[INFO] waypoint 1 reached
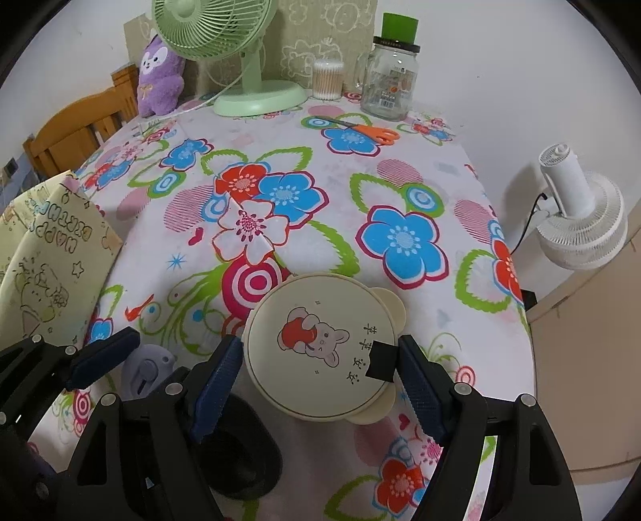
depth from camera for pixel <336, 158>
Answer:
Roughly 25.2 cm.
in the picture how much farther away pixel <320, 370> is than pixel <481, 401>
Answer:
Roughly 4.3 cm.
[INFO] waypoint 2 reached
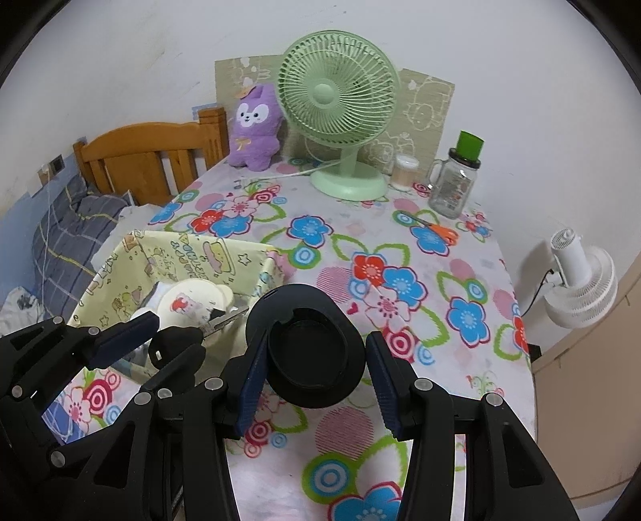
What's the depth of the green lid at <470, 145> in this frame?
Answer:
Roughly 35.2 cm.
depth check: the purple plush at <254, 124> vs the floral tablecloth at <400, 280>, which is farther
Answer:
The purple plush.
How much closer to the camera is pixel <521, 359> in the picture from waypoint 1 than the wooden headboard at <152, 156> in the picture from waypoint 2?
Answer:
49.8 cm.
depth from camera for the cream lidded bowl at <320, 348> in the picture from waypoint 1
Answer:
Roughly 10.8 cm.
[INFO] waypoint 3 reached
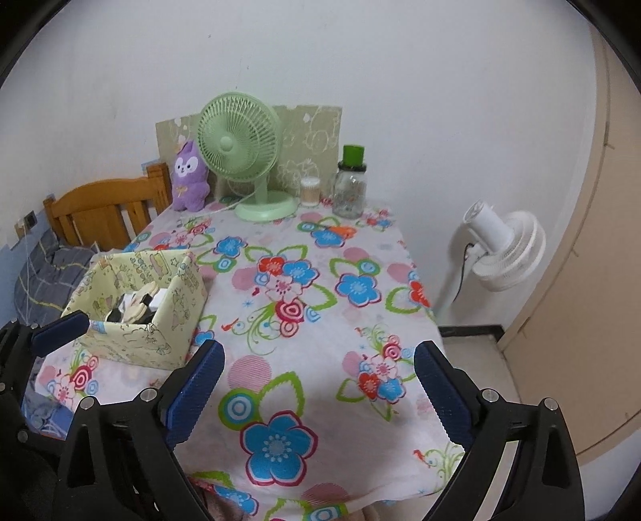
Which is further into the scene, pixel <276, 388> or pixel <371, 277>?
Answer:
Pixel <371, 277>.
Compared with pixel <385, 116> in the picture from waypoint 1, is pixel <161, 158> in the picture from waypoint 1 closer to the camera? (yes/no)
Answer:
Yes.
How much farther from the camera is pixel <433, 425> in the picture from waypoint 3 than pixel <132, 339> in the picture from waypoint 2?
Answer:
12.7 cm.
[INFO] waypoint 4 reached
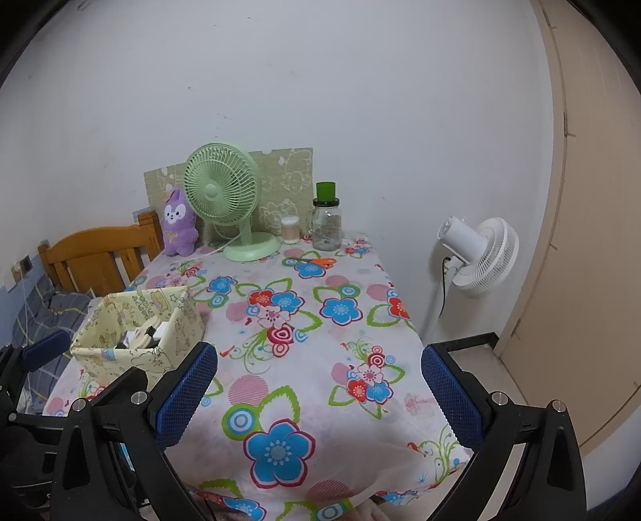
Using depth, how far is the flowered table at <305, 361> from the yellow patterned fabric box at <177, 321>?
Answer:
Roughly 19.9 cm.
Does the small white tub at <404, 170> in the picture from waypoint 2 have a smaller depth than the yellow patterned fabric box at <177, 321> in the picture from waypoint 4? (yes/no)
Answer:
No.
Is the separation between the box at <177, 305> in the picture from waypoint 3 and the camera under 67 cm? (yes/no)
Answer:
Yes.
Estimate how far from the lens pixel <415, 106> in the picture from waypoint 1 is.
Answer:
Roughly 38.8 cm.
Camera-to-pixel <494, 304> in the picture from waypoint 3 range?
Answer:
Roughly 102.4 cm.
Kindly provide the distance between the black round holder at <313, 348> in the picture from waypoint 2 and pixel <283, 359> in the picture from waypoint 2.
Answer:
Roughly 1.5 cm.
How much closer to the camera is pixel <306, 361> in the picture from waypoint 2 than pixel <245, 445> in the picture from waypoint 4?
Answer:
12.5 cm.
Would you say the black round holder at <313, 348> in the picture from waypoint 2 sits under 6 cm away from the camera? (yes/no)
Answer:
No.
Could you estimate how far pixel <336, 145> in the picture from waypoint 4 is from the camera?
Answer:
Roughly 67.0 cm.
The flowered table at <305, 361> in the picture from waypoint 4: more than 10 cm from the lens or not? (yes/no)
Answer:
Yes.
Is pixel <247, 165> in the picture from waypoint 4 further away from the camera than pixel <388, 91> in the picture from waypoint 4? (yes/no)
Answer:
No.
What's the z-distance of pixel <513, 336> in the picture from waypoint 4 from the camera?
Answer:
Roughly 99.4 cm.
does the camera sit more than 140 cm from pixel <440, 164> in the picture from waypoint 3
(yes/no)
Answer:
No.
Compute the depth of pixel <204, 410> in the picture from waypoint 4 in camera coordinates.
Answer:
Roughly 27.4 cm.
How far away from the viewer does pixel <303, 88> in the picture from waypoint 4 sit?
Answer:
Roughly 57.3 cm.
